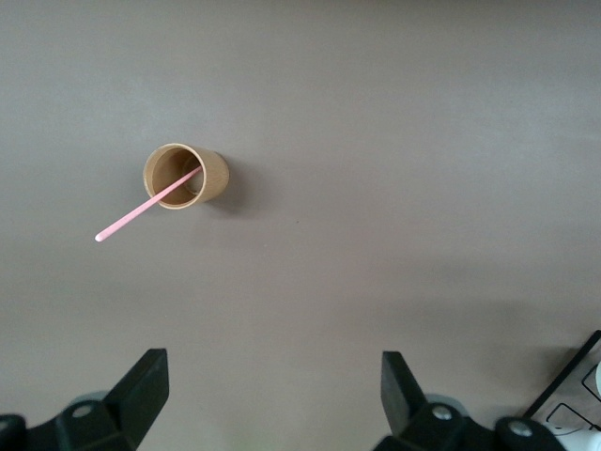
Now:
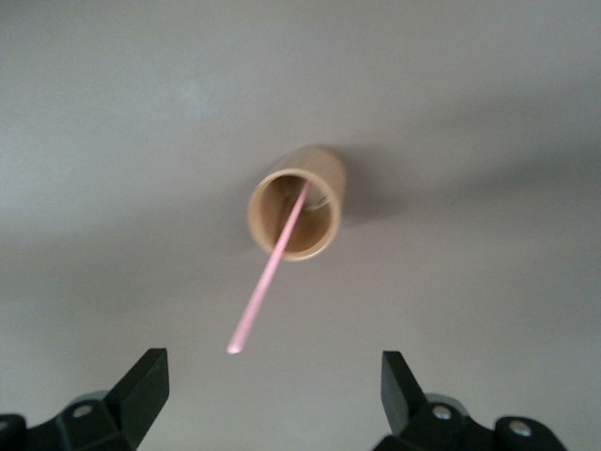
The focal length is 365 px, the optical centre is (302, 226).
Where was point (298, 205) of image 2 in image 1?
[183, 178]
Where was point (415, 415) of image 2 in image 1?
on the gripper
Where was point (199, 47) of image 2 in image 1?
[155, 58]
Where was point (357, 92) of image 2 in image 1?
[252, 125]
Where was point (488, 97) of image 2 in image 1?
[332, 157]
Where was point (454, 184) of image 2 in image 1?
[300, 208]
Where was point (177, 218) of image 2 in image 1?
[89, 171]
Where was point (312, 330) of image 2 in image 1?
[167, 296]
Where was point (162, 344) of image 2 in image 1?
[29, 279]
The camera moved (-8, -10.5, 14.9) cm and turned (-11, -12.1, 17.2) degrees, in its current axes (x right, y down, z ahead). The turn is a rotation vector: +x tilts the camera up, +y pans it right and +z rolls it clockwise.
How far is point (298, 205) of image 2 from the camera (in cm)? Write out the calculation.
In image 1: (183, 178)
Lens distortion: small
Corrected for the turn = (183, 178) rotated by (11, 12.1, -17.2) degrees = (241, 135)
Shift in y = 135 - 205 = -70 px
Pixels from centre = 135 - 226 = -91 px
Depth = (focal length * move down - pixels from centre * move ahead) / shift = (365 * (-10.5) - (-91) * 14.9) / (-70) = (-3832.5 - (-1355.9)) / (-70) = -2476.6 / (-70) = 35.4 cm
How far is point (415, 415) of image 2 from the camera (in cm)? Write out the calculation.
In image 1: it moves with the camera, so can't triangulate
Depth by eye ≈ 10.7 cm
